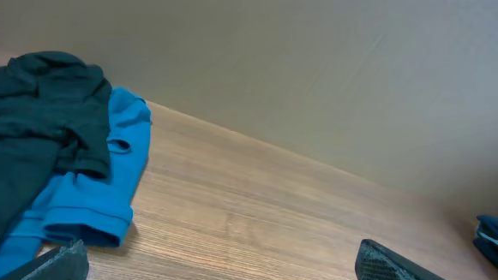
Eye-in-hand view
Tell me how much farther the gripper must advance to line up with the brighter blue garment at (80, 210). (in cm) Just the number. 14.4
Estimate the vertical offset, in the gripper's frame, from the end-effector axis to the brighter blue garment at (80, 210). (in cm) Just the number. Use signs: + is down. 9.2
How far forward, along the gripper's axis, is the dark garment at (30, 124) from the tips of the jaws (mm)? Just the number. 229
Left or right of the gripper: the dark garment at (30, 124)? left
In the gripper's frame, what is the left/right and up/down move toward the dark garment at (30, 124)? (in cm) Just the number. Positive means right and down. -22.3, 3.6
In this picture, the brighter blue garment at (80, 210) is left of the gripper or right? left
